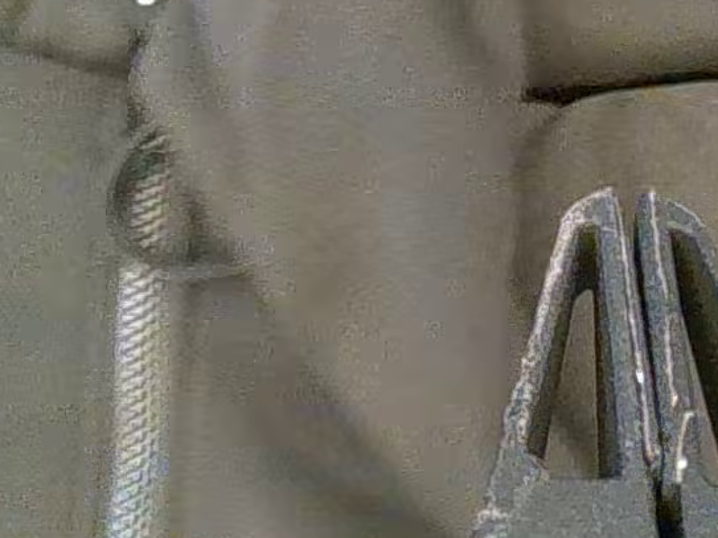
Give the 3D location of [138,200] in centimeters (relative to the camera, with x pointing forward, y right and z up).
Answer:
(23.9, -5.6, 1.8)

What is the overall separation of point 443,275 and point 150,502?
0.104 meters

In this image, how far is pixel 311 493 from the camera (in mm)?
220

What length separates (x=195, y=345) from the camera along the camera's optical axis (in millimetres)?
232

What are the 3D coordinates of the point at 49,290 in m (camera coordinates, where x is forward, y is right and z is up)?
(0.242, -0.078, -0.005)

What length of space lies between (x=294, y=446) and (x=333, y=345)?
55 mm

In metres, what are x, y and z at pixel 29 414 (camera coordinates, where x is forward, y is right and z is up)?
(0.239, -0.081, -0.037)

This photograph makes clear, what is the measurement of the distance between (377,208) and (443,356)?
1.29 inches

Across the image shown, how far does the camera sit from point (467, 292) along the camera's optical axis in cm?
17.3

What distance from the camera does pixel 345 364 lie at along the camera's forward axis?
0.581 feet

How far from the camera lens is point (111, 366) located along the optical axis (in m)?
0.236

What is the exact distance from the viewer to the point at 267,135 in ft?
0.593

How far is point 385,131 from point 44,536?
137mm

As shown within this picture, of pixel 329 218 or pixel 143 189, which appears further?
pixel 143 189

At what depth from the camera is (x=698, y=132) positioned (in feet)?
0.662

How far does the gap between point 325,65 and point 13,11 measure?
0.371ft

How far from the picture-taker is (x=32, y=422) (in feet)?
0.781

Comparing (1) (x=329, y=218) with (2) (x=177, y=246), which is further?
(2) (x=177, y=246)

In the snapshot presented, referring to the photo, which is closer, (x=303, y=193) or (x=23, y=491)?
(x=303, y=193)

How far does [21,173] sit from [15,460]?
7.4 cm

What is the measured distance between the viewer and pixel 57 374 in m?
0.239
